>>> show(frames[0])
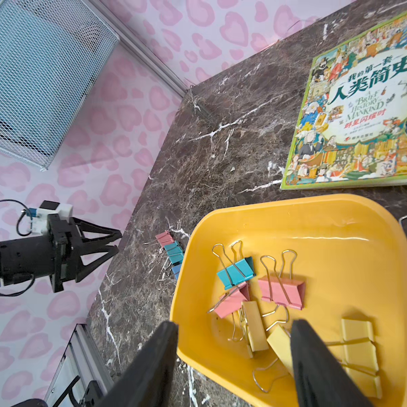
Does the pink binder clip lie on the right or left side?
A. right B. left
A
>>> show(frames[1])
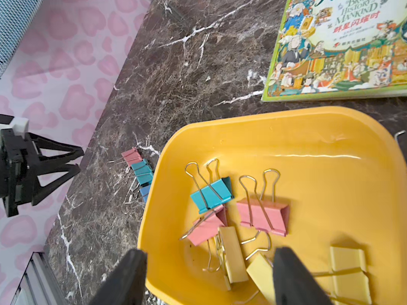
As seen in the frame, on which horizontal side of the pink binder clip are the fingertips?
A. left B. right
A
